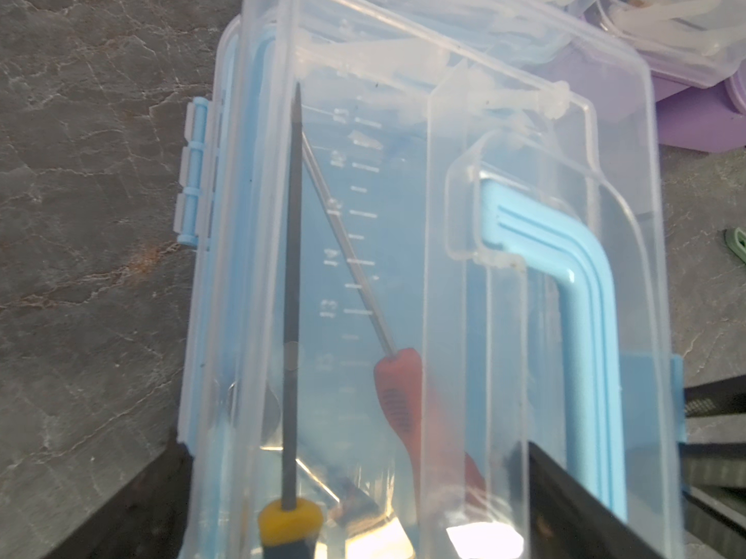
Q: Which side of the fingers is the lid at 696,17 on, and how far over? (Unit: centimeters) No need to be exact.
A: right: 21
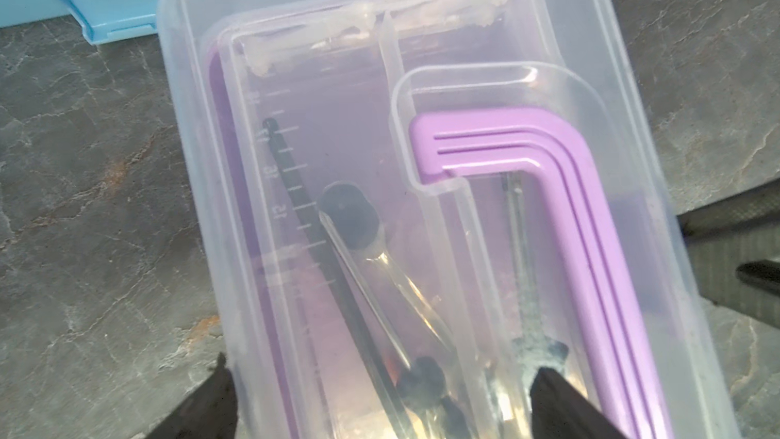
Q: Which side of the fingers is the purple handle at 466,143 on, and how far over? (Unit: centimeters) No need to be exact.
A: right: 3
